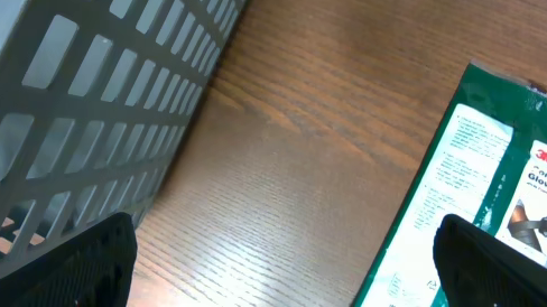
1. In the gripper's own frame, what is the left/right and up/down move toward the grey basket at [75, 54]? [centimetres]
left by 7 centimetres and up by 3 centimetres
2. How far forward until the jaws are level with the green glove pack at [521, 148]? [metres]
0.19 metres
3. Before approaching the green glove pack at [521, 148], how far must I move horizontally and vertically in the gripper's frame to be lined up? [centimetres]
right by 21 centimetres and down by 10 centimetres
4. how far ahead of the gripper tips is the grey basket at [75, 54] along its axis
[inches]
2 inches
